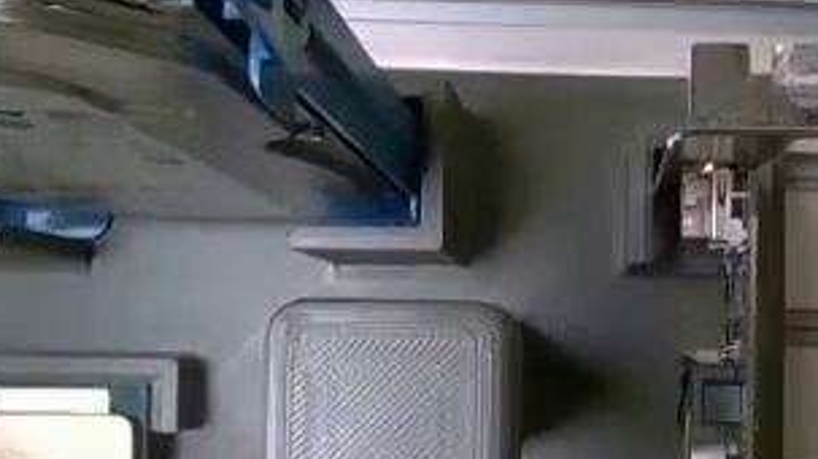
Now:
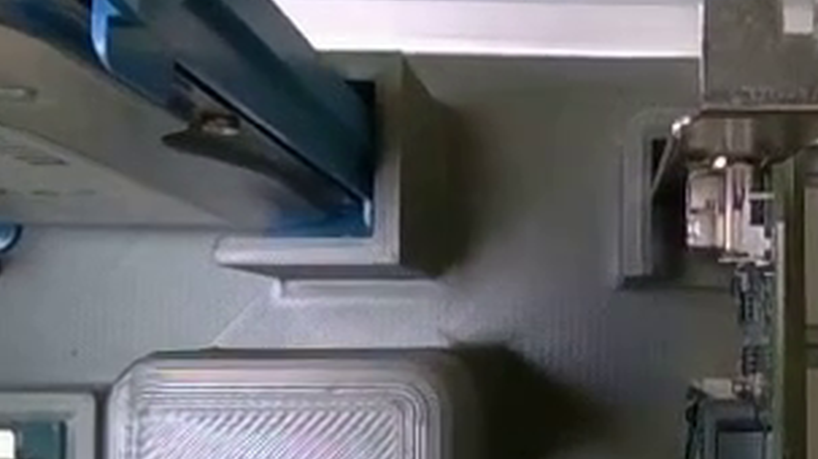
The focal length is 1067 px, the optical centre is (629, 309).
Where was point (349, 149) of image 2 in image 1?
[400, 153]
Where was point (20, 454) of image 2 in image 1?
[113, 410]
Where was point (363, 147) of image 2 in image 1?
[411, 151]
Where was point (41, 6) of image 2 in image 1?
[210, 50]
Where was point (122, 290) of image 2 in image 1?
[199, 271]
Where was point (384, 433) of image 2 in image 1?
[462, 353]
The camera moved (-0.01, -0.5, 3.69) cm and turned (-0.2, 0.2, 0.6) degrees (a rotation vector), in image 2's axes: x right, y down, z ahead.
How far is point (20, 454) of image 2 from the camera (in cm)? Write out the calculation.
Match in image 1: (113, 410)
Lens distortion: small
Corrected for the turn = (113, 410) rotated by (0.2, -0.2, -0.6) degrees = (110, 412)
Disparity in x = 110 - 20 = 90 px
Pixels from centre = 110 - 629 = -519 px
Depth = (focal length × move right - pixels from centre × move ahead) / disparity = (1067 × (-0.01) - (-519) × 3.69) / 90 = (-10.67 - (-1915.11)) / 90 = 1904.44 / 90 = 21.2 cm
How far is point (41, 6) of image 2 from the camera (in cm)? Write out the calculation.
Match in image 1: (210, 50)
Lens distortion: small
Corrected for the turn = (210, 50) rotated by (0.2, -0.2, -0.6) degrees = (203, 50)
Disparity in x = 203 - 41 = 162 px
Pixels from centre = 203 - 629 = -426 px
Depth = (focal length × move right - pixels from centre × move ahead) / disparity = (1067 × (-0.01) - (-426) × 3.69) / 162 = (-10.67 - (-1571.94)) / 162 = 1561.27 / 162 = 9.6 cm
